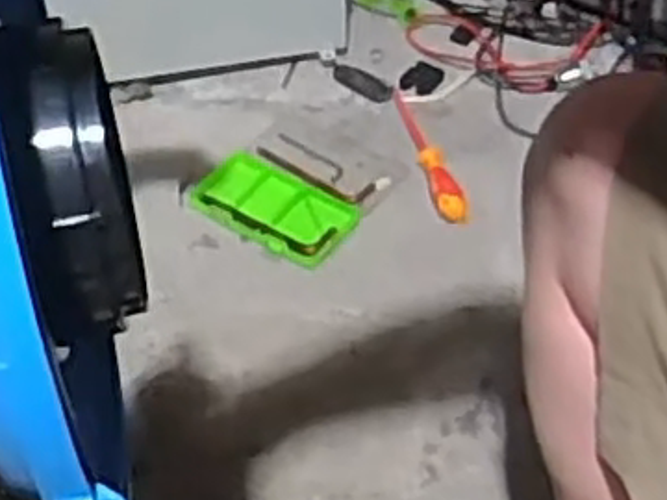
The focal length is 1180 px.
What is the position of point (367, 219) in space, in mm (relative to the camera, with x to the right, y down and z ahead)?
(38, -35, 1348)

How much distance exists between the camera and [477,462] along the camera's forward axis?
1128mm

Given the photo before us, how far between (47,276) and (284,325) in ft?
2.555

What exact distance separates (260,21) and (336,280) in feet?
1.296

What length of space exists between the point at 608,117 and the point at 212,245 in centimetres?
70.9

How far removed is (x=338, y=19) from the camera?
1.511 m

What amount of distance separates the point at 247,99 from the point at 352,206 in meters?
0.240

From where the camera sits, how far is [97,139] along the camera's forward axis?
0.483 metres

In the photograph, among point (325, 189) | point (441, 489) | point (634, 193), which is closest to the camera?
point (634, 193)

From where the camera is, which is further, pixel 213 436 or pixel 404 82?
pixel 404 82

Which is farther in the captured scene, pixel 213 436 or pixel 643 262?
pixel 213 436

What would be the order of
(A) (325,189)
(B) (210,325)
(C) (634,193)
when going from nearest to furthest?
1. (C) (634,193)
2. (B) (210,325)
3. (A) (325,189)

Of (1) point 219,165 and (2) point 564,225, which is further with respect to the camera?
(1) point 219,165

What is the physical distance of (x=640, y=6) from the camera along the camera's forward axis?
1.502 meters

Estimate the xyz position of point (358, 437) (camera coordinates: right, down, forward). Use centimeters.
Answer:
(2.3, 18.0, 115.9)

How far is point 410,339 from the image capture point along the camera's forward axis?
123.0 cm

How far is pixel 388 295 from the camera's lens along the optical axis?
128.1cm

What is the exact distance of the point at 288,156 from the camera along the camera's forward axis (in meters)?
1.428

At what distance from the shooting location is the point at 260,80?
4.978 ft

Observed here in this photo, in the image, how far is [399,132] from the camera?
1451mm

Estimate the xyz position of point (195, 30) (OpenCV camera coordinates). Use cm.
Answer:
(-17.6, -27.9, 147.8)

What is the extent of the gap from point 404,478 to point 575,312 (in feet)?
1.384

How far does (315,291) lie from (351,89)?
1.109 ft
